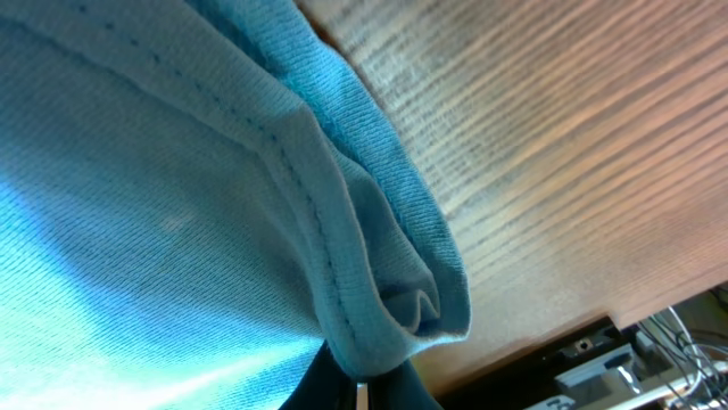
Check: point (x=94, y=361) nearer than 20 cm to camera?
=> Yes.
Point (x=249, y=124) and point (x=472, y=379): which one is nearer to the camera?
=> point (x=249, y=124)
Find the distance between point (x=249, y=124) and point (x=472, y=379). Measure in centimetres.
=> 25.3
